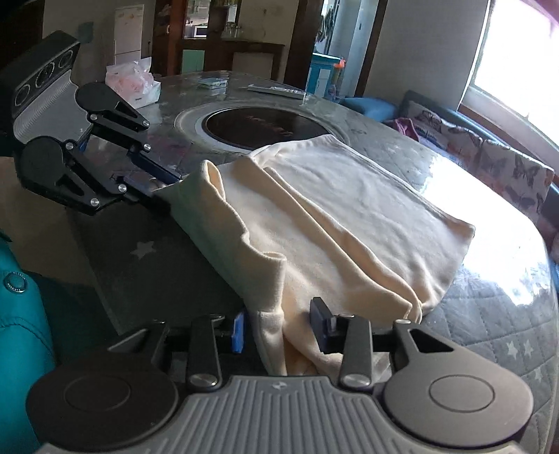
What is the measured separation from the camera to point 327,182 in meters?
0.300

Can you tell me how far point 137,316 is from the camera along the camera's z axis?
0.488 feet

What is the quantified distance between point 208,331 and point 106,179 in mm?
170

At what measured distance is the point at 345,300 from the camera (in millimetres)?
160

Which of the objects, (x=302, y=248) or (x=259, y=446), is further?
(x=302, y=248)

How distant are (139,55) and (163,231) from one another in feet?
13.950

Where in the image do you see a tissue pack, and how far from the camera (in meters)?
[132, 84], 0.394 meters

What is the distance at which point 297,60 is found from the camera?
7.022ft

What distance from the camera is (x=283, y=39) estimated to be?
6.466 ft

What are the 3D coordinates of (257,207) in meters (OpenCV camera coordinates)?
(-0.021, -0.030, 0.231)

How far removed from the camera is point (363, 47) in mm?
3203

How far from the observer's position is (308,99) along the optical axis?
63.0 cm

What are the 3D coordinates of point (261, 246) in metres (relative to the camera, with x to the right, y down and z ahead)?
(-0.015, 0.004, 0.200)

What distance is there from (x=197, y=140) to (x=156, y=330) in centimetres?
32.9

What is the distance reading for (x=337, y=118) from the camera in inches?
21.19

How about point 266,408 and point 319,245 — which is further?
point 319,245

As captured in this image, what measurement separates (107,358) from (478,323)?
0.281 metres

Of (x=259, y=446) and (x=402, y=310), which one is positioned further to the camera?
(x=402, y=310)

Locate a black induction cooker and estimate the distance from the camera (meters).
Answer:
(265, 127), 0.423 meters

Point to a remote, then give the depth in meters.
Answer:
[276,90], 0.606 meters
